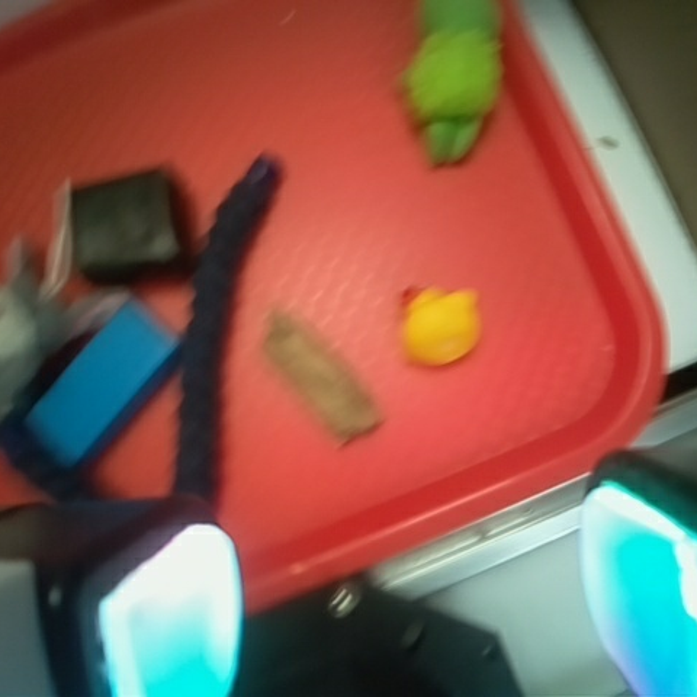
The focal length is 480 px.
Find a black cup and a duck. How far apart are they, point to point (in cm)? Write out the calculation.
Black cup: at (125, 221), depth ≈ 19.5 cm
Duck: at (440, 327), depth ≈ 21.0 cm
Offset across the image ≈ 14.0 cm
Depth offset = 21.0 − 19.5 = 1.5 cm
Distance = √(offset across the image² + depth offset²) = √(14.0² + 1.5²) = 14.1 cm
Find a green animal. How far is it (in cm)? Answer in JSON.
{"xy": [455, 76], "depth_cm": 21.6}
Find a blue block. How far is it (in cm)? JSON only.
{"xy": [100, 381], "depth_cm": 19.5}
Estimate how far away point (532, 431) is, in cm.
21.7
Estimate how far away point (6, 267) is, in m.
0.20
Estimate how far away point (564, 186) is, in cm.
22.9
